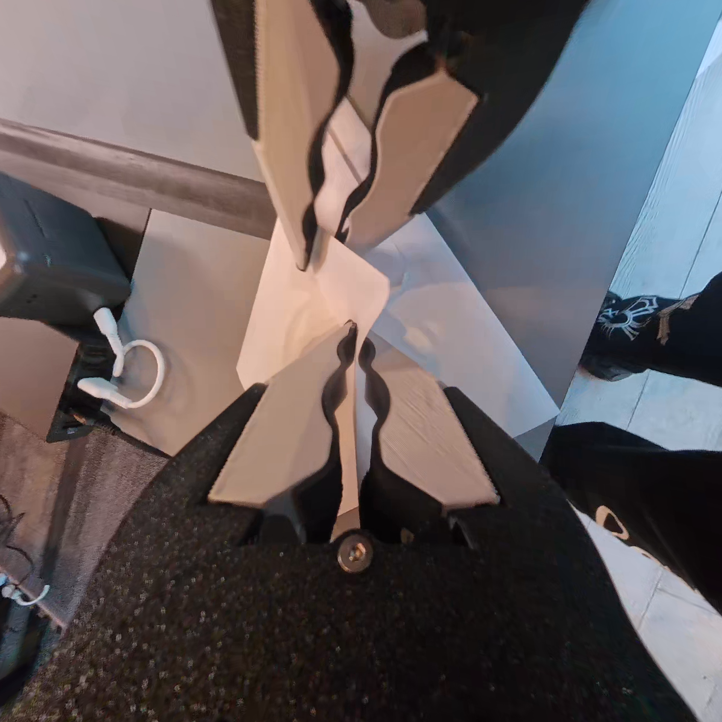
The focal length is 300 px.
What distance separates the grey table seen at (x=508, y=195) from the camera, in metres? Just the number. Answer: 0.15
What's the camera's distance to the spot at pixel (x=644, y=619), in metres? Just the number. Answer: 0.69
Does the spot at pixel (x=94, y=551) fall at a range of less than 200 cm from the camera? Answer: Yes
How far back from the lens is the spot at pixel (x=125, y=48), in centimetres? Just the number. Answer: 21
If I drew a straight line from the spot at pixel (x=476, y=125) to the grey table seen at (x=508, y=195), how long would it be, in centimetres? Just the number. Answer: 7
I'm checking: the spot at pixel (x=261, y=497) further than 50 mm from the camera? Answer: Yes
